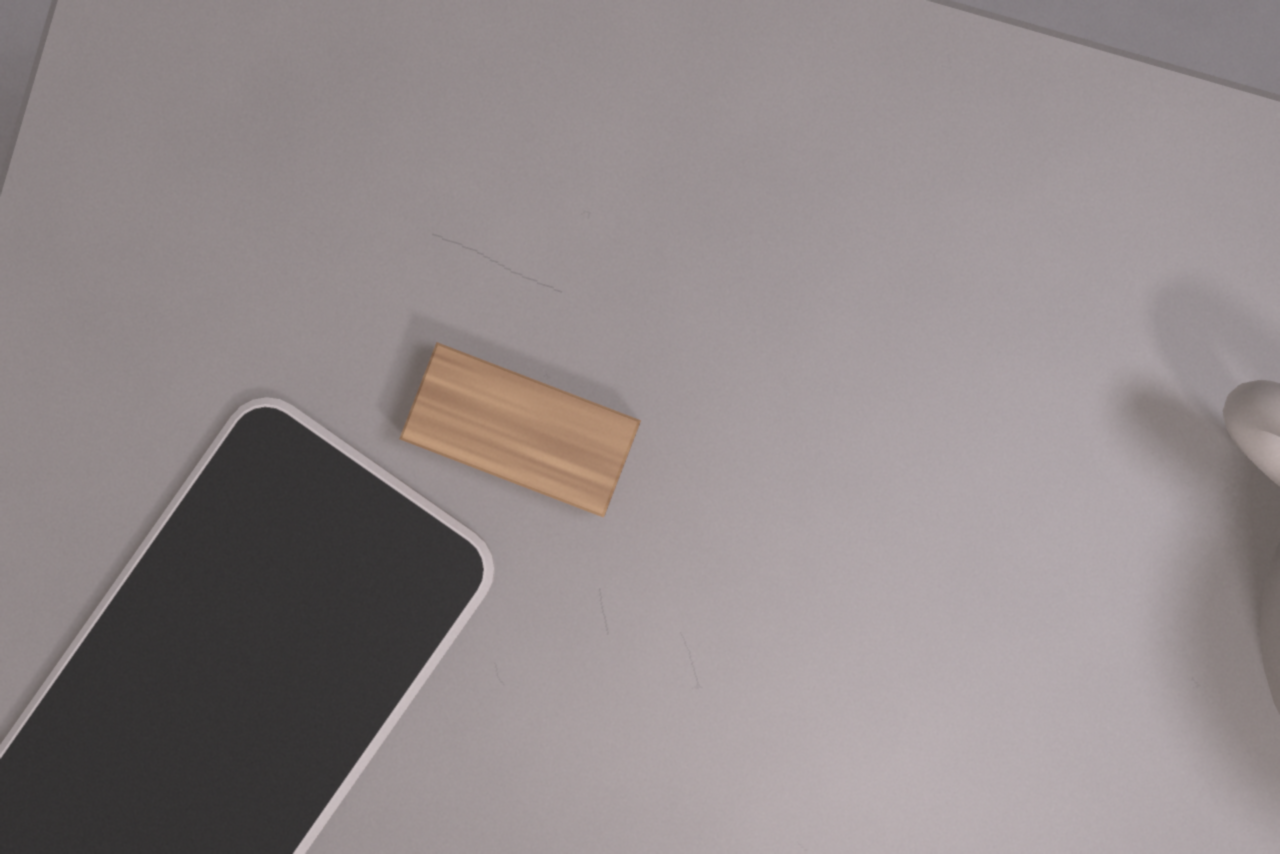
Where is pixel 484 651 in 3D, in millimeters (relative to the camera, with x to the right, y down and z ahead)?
(-34, 50, 471)

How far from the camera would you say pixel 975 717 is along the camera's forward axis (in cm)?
47.1

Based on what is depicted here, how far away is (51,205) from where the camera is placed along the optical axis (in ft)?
1.55

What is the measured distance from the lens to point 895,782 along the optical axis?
1.545ft

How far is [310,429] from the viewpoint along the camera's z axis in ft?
1.52

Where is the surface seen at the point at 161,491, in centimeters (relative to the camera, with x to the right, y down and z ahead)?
(-10.6, 1.4, 47.2)

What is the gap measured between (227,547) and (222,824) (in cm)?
6.0

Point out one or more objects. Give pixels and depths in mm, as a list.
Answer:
- block (520, 429): 452 mm

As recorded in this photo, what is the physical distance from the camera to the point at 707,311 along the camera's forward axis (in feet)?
1.55

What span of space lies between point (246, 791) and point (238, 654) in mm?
30

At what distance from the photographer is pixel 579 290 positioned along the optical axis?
472 mm

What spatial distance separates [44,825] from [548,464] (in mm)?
136

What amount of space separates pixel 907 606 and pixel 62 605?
0.614 ft

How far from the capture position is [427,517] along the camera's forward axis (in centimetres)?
46.3

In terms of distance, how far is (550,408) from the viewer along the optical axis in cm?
45.2
